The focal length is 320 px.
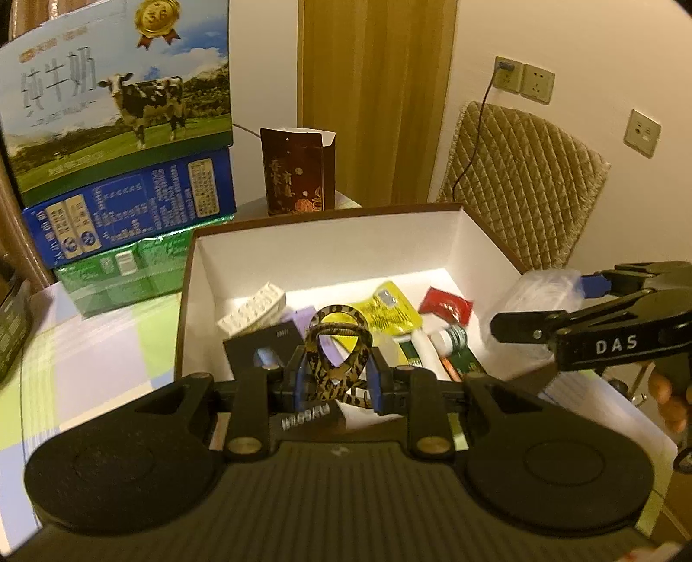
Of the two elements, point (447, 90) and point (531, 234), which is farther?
point (447, 90)

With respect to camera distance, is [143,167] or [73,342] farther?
[73,342]

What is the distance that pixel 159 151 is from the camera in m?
0.296

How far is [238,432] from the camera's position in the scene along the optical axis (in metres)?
0.065

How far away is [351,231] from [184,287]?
0.207 metres

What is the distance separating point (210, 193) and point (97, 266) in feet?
0.598

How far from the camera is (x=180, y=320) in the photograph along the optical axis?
24.0cm

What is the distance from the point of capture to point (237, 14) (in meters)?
0.573

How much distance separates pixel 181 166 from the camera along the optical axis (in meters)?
0.322

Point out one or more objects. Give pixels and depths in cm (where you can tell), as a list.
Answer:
- tortoiseshell hair clip (337,350)
- red sachet (445,304): 39.3 cm
- yellow packet (389,309): 39.4 cm
- black carton (259,346): 31.1 cm
- white clip (253,307): 35.2 cm
- dark brown paper bag (298,170): 47.6 cm

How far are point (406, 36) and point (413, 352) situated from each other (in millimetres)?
707

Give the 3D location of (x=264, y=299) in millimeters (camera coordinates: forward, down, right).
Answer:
(359, 28, -85)

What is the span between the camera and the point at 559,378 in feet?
1.086

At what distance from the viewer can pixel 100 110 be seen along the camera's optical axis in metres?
0.229

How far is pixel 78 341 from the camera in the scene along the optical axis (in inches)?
13.17

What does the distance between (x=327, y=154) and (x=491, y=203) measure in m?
0.534

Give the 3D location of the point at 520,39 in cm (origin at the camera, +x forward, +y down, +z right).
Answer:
(56.1, -60.7, 46.7)
